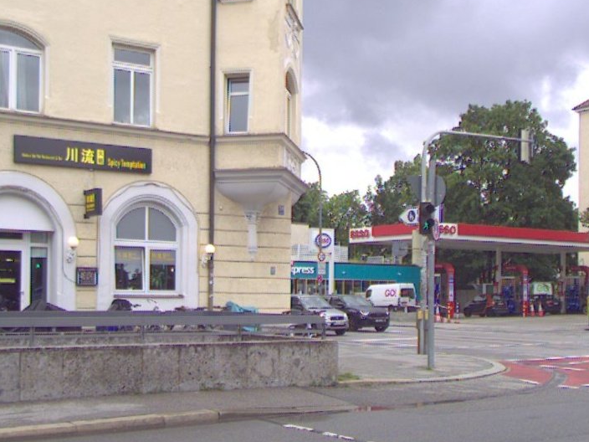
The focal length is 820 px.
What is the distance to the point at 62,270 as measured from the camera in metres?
19.3

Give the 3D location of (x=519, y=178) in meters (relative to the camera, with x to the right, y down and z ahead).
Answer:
(19.79, -3.48, 75.62)

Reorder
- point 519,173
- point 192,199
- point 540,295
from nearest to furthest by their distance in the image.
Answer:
point 192,199
point 540,295
point 519,173

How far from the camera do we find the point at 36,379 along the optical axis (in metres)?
10.6

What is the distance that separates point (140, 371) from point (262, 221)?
11.5m

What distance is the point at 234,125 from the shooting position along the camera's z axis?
22.0 meters

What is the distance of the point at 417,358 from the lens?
54.2 feet

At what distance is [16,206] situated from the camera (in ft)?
62.5

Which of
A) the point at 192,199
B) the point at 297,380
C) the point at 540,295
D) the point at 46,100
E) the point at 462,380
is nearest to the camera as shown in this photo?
the point at 297,380

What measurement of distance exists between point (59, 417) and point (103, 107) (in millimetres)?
12210

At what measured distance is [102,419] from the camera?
30.7ft

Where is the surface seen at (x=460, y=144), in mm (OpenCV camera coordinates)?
(15071, -6690, 78019)

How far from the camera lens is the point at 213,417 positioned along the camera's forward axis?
9994 mm

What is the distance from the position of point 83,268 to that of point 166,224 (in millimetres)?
2640

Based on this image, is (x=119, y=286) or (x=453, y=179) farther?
(x=453, y=179)

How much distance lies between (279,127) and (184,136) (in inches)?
119

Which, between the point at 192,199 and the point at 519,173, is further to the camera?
the point at 519,173

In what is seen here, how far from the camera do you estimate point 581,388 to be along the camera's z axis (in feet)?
44.6

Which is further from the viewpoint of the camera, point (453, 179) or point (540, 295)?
point (453, 179)

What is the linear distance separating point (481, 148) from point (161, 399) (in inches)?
2695

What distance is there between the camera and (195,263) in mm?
21469

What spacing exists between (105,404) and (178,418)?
37.3 inches

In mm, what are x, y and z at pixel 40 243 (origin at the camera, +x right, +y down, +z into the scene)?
(-6248, 516, 19811)
